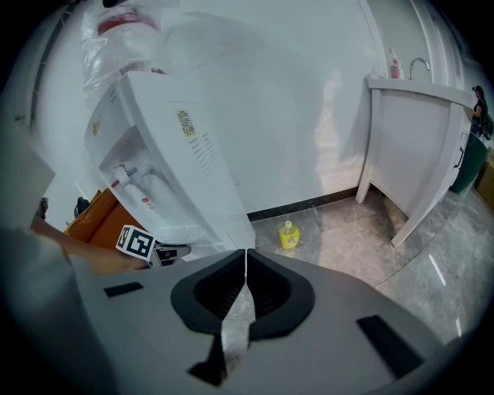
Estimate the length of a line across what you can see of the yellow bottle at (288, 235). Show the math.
True span ≈ 9.6 cm
Edges: (279, 235), (299, 235)
Apparent span = 299 − 279 = 20 px
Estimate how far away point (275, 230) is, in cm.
70.6
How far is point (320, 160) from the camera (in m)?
0.540
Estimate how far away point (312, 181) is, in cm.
61.5
